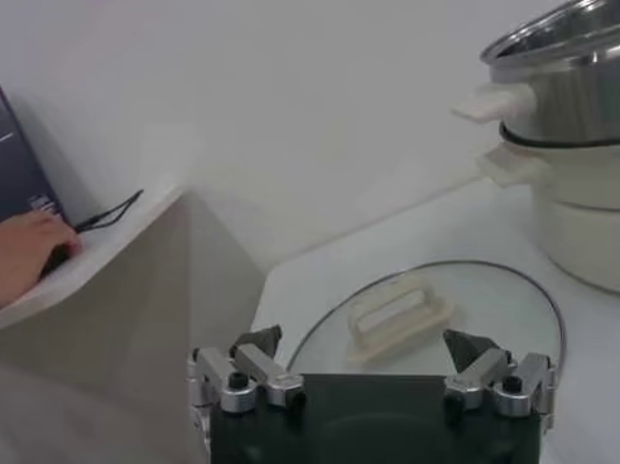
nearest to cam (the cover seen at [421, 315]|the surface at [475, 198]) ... cover seen at [421, 315]
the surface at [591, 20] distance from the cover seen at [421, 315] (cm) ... 35
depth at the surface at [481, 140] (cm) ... 65
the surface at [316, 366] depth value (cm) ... 45
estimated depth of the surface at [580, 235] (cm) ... 33
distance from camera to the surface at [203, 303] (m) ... 0.82
